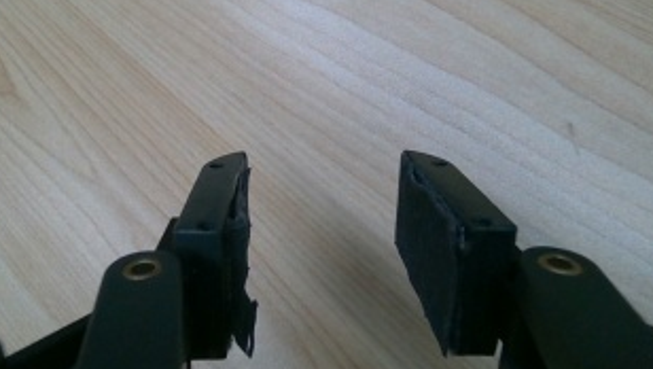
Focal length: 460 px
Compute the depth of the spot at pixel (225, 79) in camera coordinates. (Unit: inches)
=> 5.9 in.
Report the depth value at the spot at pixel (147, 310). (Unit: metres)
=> 0.060 m.
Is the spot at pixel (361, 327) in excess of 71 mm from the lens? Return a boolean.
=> True
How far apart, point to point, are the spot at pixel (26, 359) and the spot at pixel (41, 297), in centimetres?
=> 9.0 cm.
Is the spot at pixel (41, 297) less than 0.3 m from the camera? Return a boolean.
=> True
